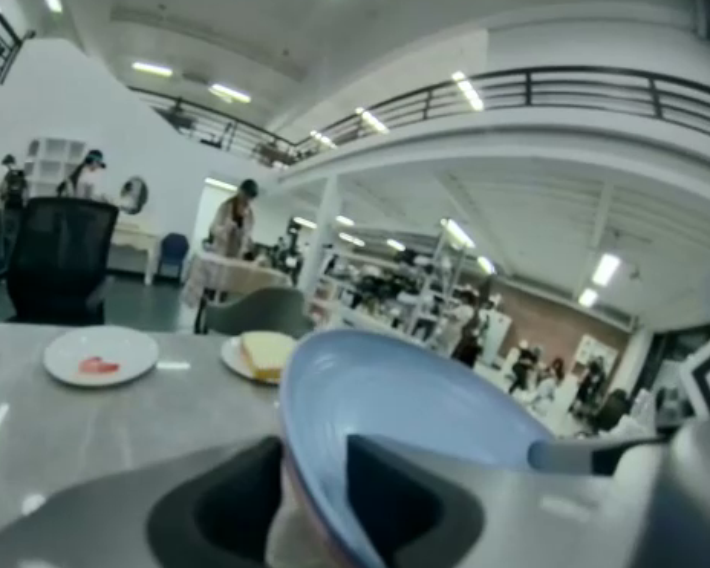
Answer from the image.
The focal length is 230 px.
Which lies at a shorter distance from the camera: the spot at pixel (169, 173) or the spot at pixel (196, 129)?
Answer:
the spot at pixel (169, 173)
Is the gap between the camera and the spot at pixel (172, 156) smaller than 1 meter? Write 1 for yes and 0 for no.
Answer:
0
Give me the range from the camera to the spot at pixel (175, 135).
Answer:
2.60 meters
As seen in the photo, which lies farther from the camera: the spot at pixel (205, 259) or the spot at pixel (109, 375)?
Answer:
the spot at pixel (205, 259)
How far is the spot at pixel (169, 173) from the spot at pixel (196, 129)?
Answer:
2.26 meters
